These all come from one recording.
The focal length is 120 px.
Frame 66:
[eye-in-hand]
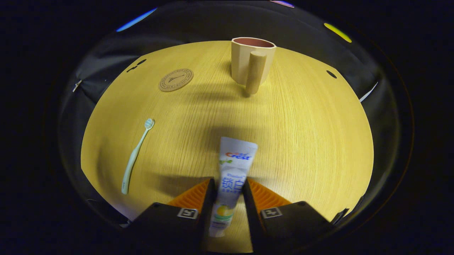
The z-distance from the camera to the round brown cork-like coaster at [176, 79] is 22.9 cm.
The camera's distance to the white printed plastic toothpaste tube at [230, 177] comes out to 12.8 cm.
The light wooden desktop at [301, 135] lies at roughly 16.5 cm from the camera.
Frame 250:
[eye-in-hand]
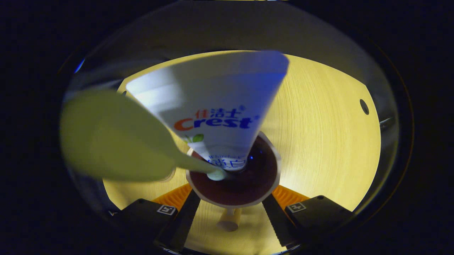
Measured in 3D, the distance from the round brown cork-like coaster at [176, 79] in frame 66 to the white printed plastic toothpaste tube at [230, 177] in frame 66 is 25.9 cm.
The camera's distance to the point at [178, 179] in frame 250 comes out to 19.1 cm.
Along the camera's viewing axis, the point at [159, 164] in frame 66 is 15.1 cm out.
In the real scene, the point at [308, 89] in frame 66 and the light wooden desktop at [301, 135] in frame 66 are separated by 14.8 cm, point to point.
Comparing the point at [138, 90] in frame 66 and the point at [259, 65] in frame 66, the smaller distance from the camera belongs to the point at [259, 65] in frame 66.
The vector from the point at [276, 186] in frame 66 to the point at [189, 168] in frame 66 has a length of 12.9 cm.
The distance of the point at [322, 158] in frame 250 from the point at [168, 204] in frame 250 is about 24.6 cm.
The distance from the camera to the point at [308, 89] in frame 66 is 21.0 cm.
